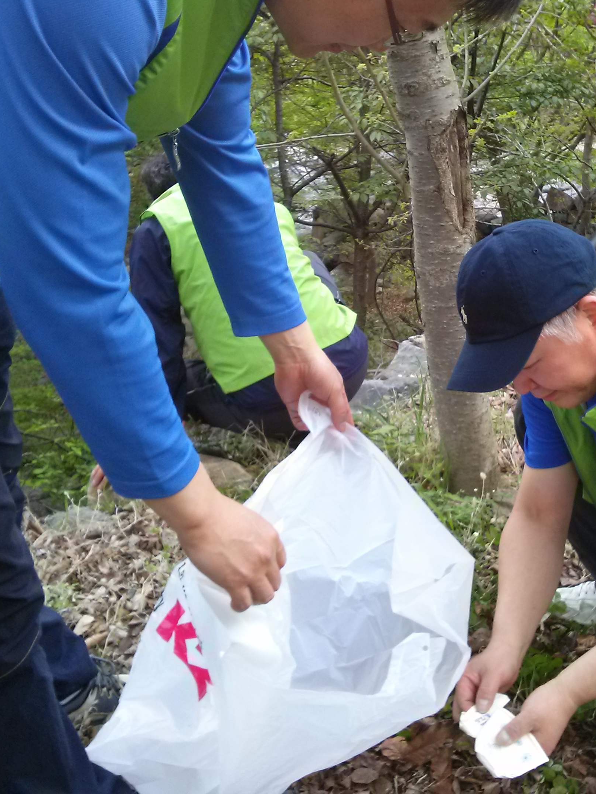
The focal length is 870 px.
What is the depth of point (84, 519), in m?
3.080
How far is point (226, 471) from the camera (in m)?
3.439
